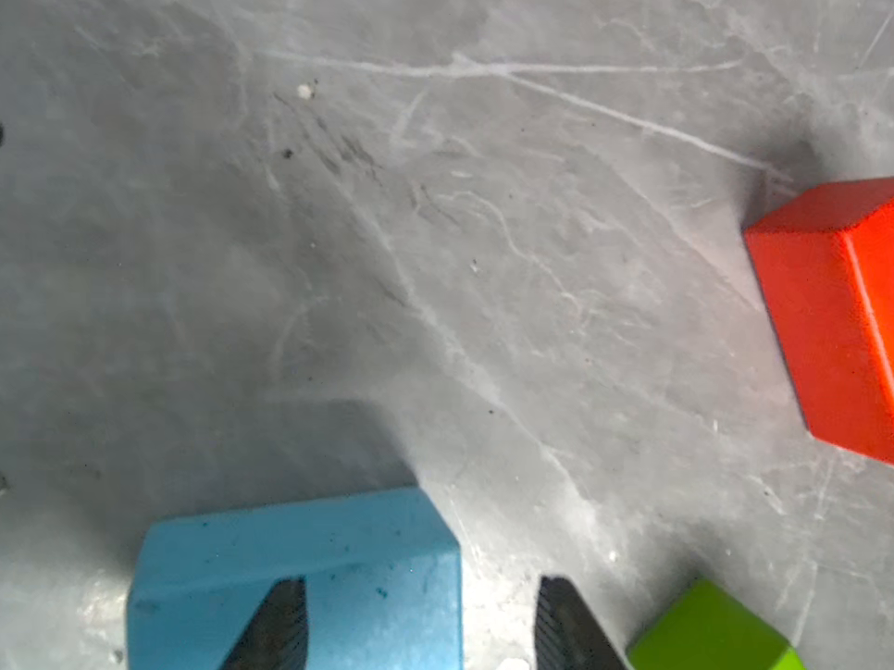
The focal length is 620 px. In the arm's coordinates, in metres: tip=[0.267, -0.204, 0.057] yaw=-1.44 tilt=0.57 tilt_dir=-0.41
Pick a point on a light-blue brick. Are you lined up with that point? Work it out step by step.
Light-blue brick: pixel (371, 550)
Where the gripper would land: (413, 556)
Error right in the image ≈ -0.007 m
Error up in the image ≈ 0.001 m
Image right, in the arm's axes = (cos(yaw), sin(yaw)) = (cos(-1.44), sin(-1.44)) = (0.130, -0.991)
Image up, in the arm's axes = (-sin(yaw), cos(yaw)) = (0.991, 0.130)
Move = error right × image right + error up × image up = -0.007 × (0.130, -0.991) + 0.001 × (0.991, 0.130) = (0.000, 0.007) m
Target = tip + move = (0.267, -0.204) + (0.000, 0.007) = (0.267, -0.197) m
Distance to move = √(0.000² + 0.007²) = 0.007 m
Lined up (within 0.02 m)? 0.007 < 0.02, so yes
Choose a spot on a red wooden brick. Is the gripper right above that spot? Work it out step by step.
Red wooden brick: pixel (852, 261)
Where the gripper would land: (413, 556)
Error right in the image ≈ 0.101 m
Error up in the image ≈ 0.050 m
Image right, in the arm's axes = (cos(yaw), sin(yaw)) = (cos(-1.44), sin(-1.44)) = (0.130, -0.991)
Image up, in the arm's axes = (-sin(yaw), cos(yaw)) = (0.991, 0.130)
Move = error right × image right + error up × image up = 0.101 × (0.130, -0.991) + 0.050 × (0.991, 0.130) = (0.063, -0.094) m
Target = tip + move = (0.267, -0.204) + (0.063, -0.094) = (0.330, -0.298) m
Distance to move = √(0.063² + (-0.094)²) = 0.113 m
Lined up (within 0.02 m)? 0.113 ≥ 0.02, so no
